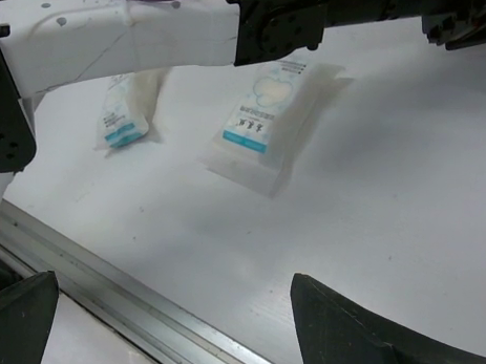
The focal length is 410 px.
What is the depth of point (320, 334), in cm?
11.7
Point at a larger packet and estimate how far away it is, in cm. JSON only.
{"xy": [269, 113], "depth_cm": 45.8}
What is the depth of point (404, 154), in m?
0.40
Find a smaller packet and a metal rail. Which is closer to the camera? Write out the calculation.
Smaller packet: at (123, 113), depth ≈ 58.1 cm
Metal rail: at (156, 307), depth ≈ 48.7 cm
Compare the depths: 48.7 < 58.1
Answer: metal rail
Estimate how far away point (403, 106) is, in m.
0.42
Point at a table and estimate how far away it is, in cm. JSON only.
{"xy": [430, 244], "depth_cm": 36.1}
